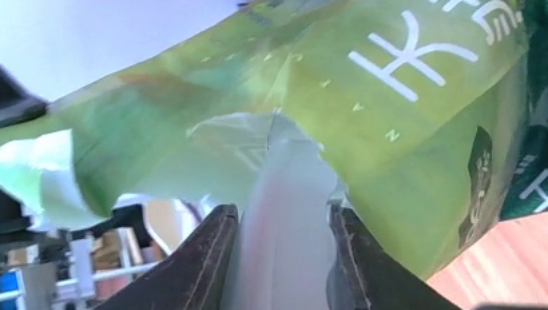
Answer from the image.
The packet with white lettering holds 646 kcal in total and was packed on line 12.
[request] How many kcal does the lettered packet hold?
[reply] The lettered packet holds 646 kcal.
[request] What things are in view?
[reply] A crumpled green packet with white lettering, part of a darker green packet, two dark gripper fingers, a smooth pale piece between them, a pinkish surface and a blurry background with pale bars.
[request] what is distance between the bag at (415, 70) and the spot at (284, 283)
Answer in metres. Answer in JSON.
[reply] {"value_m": 0.085}
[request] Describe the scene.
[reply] A crumpled, shiny green packet with white lettering fills much of the view, close to two dark gripper fingers with a smooth pale piece between them. Part of a darker green packet and a pinkish surface show on the right. The background on the left is blurry, with a pale area above and what look like pale bars and brownish shapes below.
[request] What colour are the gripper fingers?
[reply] Dark grey or black
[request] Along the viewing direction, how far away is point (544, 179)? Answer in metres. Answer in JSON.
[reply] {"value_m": 0.244}
